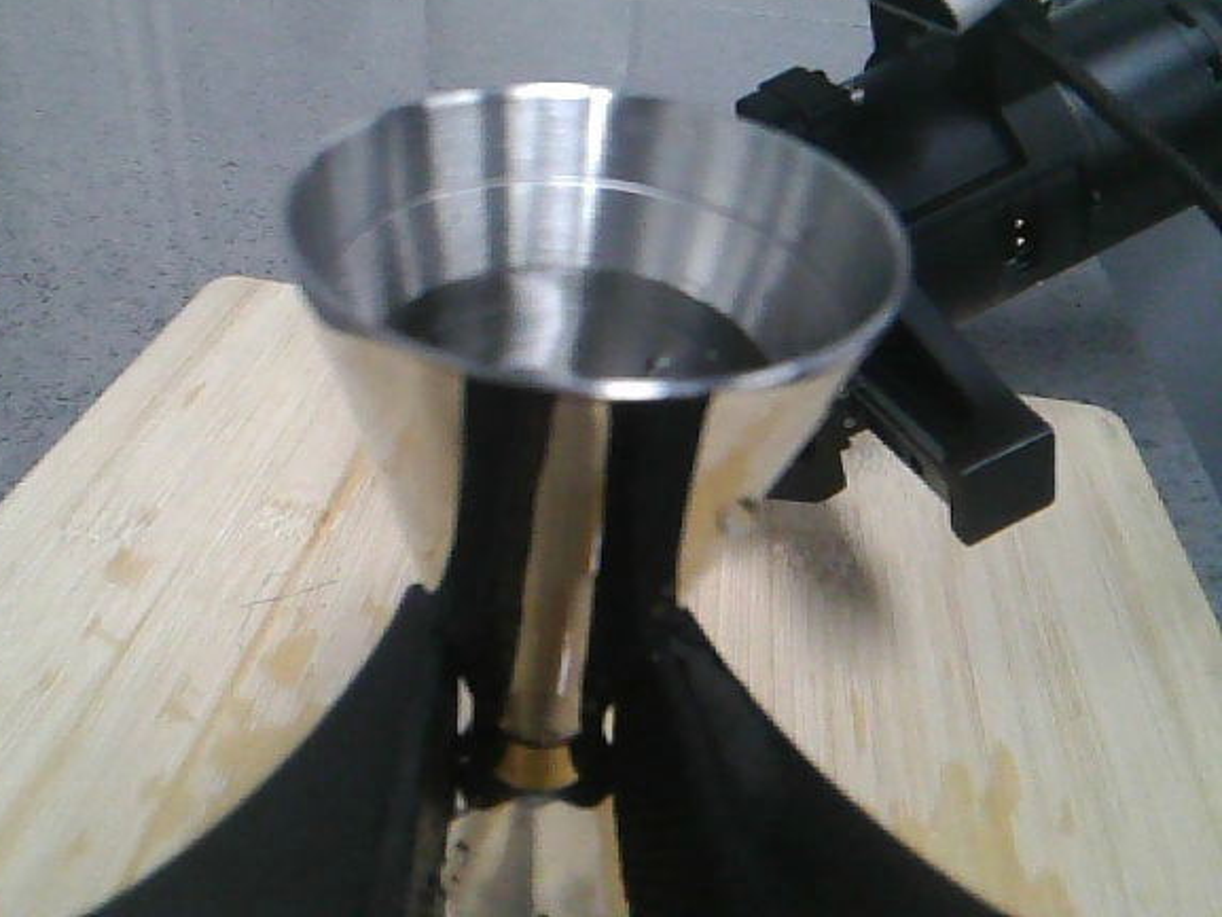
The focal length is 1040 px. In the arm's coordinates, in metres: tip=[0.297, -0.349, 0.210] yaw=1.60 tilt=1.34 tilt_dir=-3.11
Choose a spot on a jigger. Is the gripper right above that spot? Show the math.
Jigger: at (594, 301)
Where the gripper would land: (541, 662)
Offset right in the picture ≈ 0.003 m
Offset up in the picture ≈ 0.012 m
Picture right, in the arm's axes = (cos(yaw), sin(yaw)) = (cos(1.60), sin(1.60)) = (-0.029, 1.000)
Picture up, in the arm's axes = (-sin(yaw), cos(yaw)) = (-1.000, -0.029)
Move = offset right × picture right + offset up × picture up = 0.003 × (-0.029, 1.000) + 0.012 × (-1.000, -0.029) = (-0.012, 0.003) m
Target = tip + move = (0.297, -0.349) + (-0.012, 0.003) = (0.285, -0.346) m
Length of the move = √((-0.012)² + 0.003²) = 0.012 m
Lined up (within 0.02 m)? 0.012 < 0.02, so yes
